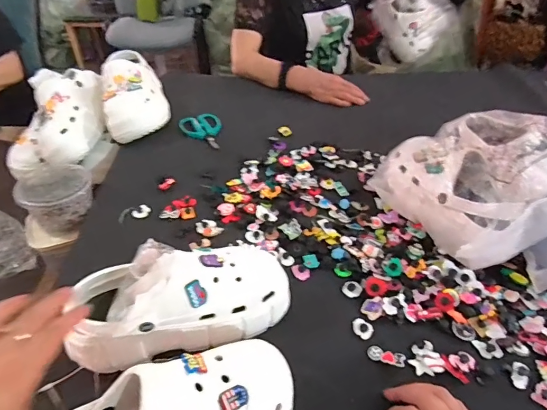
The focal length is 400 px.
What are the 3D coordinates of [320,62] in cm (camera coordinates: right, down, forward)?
(13.9, -42.2, 118.9)

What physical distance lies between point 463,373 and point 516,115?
1.203 feet

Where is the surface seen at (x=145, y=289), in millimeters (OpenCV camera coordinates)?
(-127, 84, 403)

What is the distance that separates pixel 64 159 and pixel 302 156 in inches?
17.54

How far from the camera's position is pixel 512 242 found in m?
0.497

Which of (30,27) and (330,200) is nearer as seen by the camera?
(330,200)

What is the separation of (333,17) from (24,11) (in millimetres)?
1084

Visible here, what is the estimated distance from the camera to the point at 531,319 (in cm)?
49.7

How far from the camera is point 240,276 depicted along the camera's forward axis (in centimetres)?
46.2

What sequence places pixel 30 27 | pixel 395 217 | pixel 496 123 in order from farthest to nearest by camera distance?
pixel 30 27, pixel 395 217, pixel 496 123

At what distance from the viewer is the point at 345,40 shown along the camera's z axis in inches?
46.61

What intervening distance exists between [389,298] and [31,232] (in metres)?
0.592

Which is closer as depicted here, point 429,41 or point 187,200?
point 187,200

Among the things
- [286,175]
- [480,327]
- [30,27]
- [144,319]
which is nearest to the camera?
[144,319]

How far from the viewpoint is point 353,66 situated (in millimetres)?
1392

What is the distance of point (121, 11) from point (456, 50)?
189.6 centimetres

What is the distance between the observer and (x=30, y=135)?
866 mm

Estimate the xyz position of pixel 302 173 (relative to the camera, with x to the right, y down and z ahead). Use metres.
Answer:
(0.053, -0.058, 0.736)

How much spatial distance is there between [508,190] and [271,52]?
0.855 m

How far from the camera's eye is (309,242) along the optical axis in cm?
60.2

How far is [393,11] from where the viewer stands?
1.177 m

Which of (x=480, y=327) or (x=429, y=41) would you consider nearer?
(x=480, y=327)

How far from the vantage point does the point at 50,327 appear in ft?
1.084
